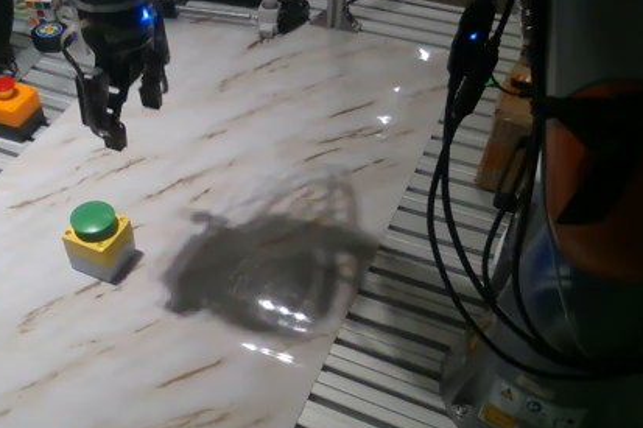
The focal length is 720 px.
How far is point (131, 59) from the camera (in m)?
0.773
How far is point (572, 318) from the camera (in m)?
0.666
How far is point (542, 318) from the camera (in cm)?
67.8
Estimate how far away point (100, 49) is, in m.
0.736
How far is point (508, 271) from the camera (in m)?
0.717
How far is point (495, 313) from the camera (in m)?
0.723
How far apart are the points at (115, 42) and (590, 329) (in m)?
0.535
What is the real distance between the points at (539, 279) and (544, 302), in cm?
2.3
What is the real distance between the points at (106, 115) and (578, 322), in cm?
50.9
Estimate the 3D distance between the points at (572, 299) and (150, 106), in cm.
51.5
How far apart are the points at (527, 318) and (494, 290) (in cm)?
5.3
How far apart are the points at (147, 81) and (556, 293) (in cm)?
50.3
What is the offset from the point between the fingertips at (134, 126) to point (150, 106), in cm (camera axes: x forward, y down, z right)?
2.4, -3.0, 1.6
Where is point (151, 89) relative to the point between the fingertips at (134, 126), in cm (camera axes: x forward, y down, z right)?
0.4, -4.5, 2.0
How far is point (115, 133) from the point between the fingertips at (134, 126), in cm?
5.5
